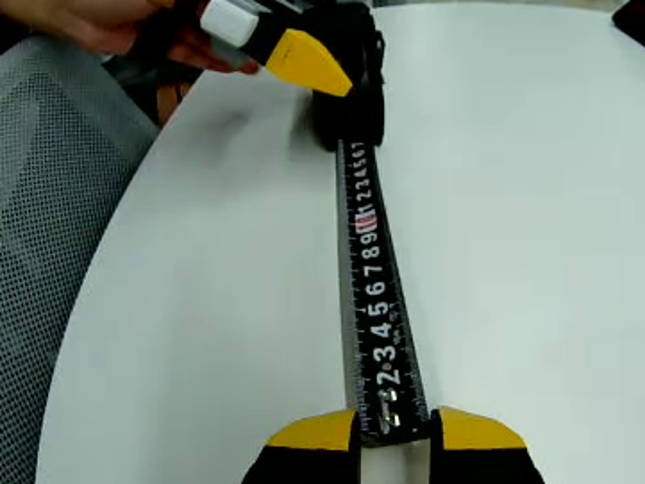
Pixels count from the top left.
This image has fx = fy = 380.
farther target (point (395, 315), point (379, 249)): point (379, 249)
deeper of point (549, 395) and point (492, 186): point (492, 186)
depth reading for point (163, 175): 270 millimetres
